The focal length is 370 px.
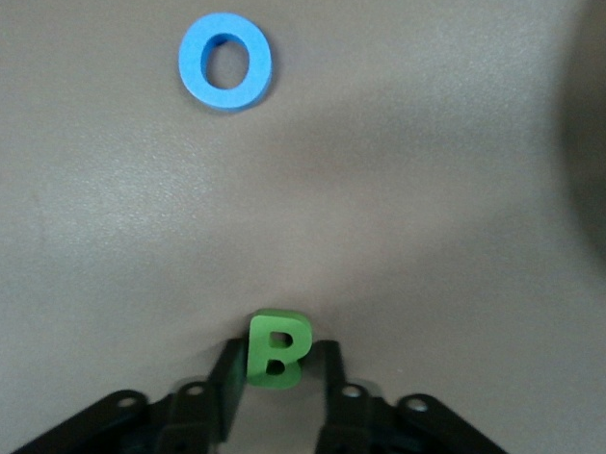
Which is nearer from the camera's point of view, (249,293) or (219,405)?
(219,405)

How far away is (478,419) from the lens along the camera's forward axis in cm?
16.1

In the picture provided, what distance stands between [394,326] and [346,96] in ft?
0.310

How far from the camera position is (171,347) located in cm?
15.7

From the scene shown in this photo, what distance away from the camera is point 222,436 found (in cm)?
12.6

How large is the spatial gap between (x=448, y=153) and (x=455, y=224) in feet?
0.093

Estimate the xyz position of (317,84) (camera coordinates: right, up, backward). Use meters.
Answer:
(0.005, 0.054, -0.141)

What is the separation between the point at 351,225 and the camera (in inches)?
5.85

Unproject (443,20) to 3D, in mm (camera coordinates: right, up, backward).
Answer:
(52, 76, -137)

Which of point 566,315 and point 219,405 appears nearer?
point 219,405

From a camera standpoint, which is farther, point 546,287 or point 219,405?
point 546,287

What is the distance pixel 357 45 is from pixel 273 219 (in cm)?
7.3

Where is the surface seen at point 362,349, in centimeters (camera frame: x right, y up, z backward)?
(2.5, -5.2, -15.7)

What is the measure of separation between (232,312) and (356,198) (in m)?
0.069

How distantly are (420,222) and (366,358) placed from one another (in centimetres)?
6.2

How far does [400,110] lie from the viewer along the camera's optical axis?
0.142 m

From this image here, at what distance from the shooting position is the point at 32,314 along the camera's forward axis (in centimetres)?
15.5

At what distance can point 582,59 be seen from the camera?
139 mm

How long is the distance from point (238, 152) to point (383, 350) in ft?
0.332

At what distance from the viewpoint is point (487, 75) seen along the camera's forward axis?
0.458 feet

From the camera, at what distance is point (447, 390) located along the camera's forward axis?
0.159 metres
